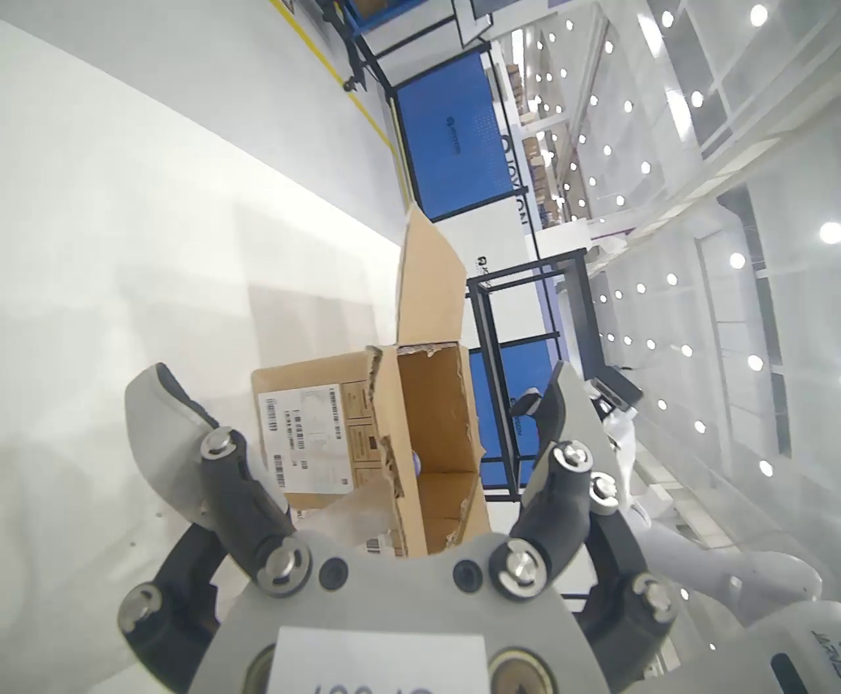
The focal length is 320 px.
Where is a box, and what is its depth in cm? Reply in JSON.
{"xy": [340, 420], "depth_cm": 28.8}
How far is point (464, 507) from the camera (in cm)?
42.8
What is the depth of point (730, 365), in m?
3.960
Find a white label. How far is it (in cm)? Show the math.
Position in the image: (305, 437)
Edges: (297, 389), (313, 492)
Size in the image = √((313 − 297)² + (492 − 389)²) = 104 px
Physical size ≈ 9.9 cm
Depth = focal length × physical size / size in the image = 320 × 9.9 / 104 = 30.5 cm
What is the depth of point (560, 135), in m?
4.834
